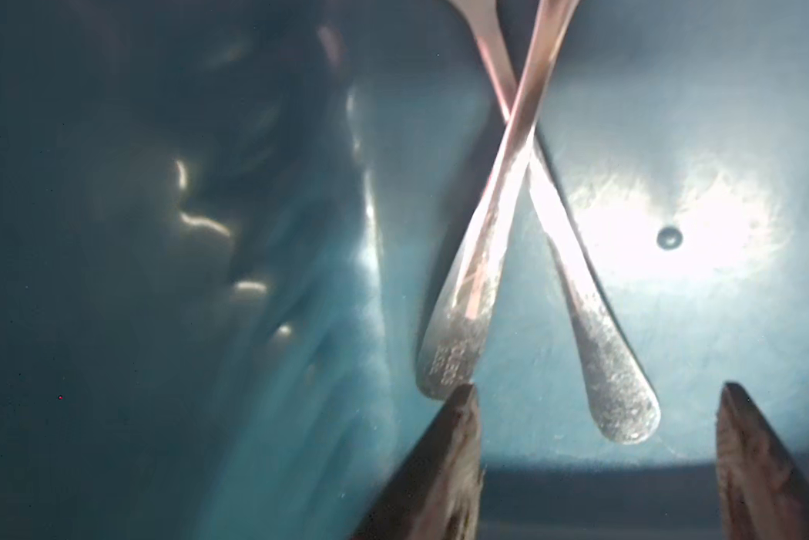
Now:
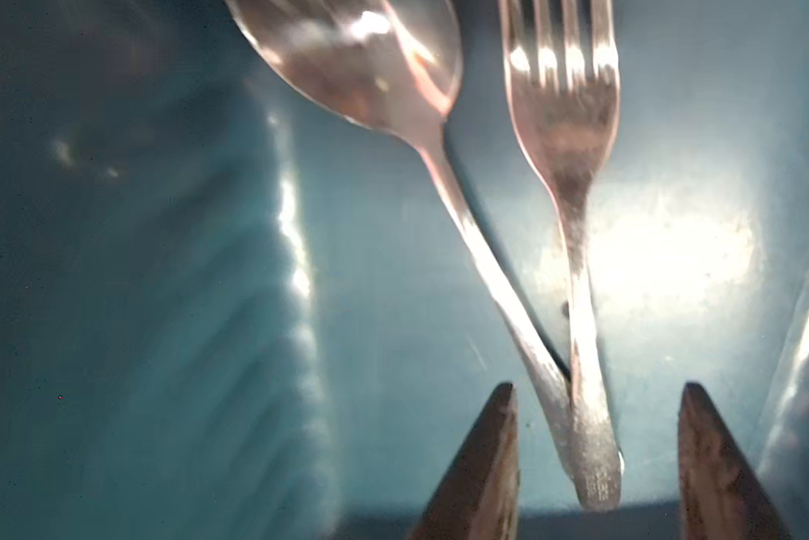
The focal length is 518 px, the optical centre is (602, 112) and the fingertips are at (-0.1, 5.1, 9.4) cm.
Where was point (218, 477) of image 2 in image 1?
[268, 417]
